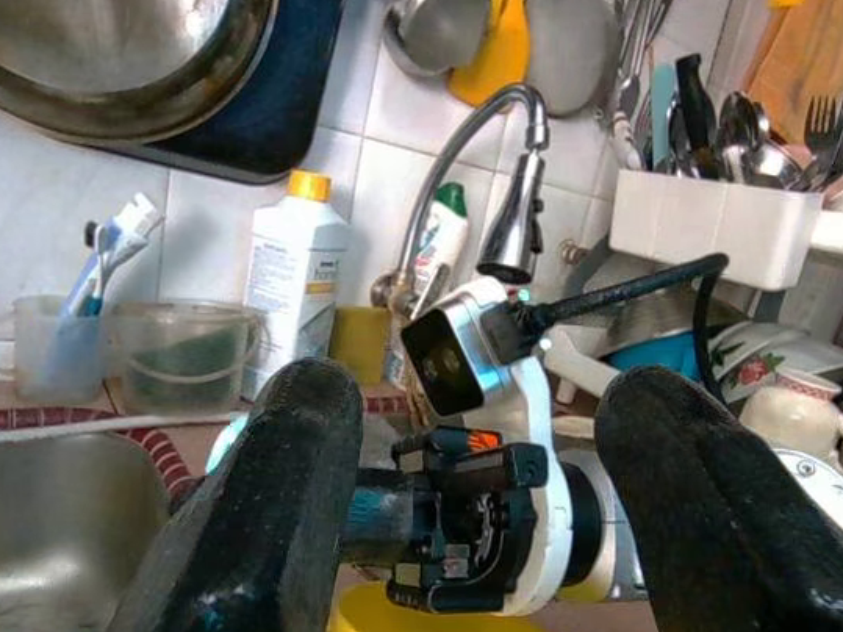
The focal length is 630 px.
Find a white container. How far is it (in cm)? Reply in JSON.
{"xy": [299, 233], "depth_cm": 57.1}
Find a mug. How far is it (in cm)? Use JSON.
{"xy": [793, 413], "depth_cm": 62.1}
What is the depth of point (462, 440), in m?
0.217
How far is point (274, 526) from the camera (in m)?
0.061
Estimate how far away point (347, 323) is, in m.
0.703
